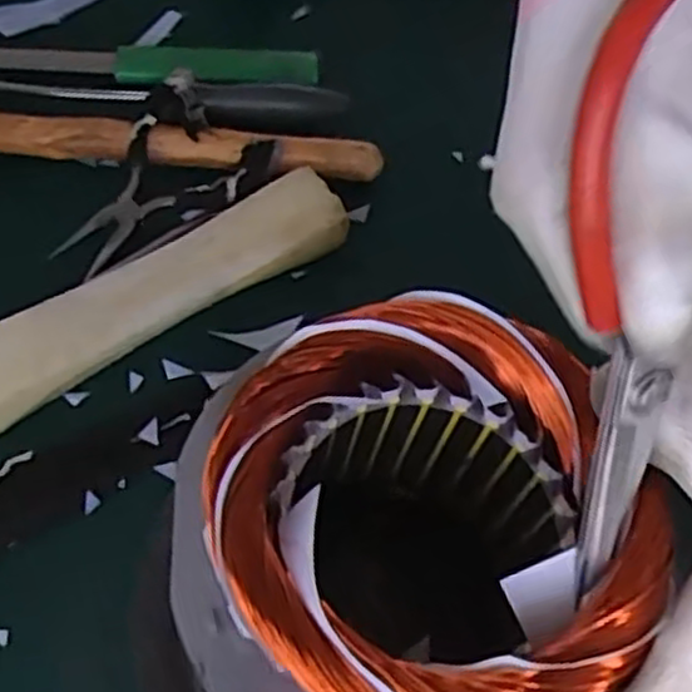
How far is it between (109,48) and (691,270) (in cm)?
40.1

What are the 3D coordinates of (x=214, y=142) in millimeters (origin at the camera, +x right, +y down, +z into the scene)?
(-69, -108, 454)

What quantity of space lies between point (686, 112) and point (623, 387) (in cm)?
7.0

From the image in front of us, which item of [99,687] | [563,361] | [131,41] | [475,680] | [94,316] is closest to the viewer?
[475,680]

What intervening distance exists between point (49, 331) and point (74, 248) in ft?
0.209

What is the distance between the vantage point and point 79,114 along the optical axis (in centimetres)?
45.6

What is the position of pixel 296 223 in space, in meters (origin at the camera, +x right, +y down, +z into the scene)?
(-0.024, -0.060, 0.425)

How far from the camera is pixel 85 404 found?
15.46 inches

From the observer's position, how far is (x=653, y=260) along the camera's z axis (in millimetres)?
191

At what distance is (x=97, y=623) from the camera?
35.0 centimetres

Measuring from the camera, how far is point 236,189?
0.438 metres

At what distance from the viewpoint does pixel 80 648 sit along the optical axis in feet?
1.132

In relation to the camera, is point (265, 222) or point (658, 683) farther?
point (265, 222)

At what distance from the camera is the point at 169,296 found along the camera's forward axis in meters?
0.396

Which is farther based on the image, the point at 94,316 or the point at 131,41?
the point at 131,41

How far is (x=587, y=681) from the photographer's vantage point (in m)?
0.217

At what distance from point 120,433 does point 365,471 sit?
0.116m

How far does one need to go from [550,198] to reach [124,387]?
243mm

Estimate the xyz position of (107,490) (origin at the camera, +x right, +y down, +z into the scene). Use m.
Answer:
(-0.102, 0.061, 0.373)

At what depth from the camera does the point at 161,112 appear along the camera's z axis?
449 millimetres

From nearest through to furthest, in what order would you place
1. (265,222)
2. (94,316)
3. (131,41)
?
1. (94,316)
2. (265,222)
3. (131,41)

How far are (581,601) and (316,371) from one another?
0.094 meters

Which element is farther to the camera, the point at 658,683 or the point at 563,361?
the point at 563,361
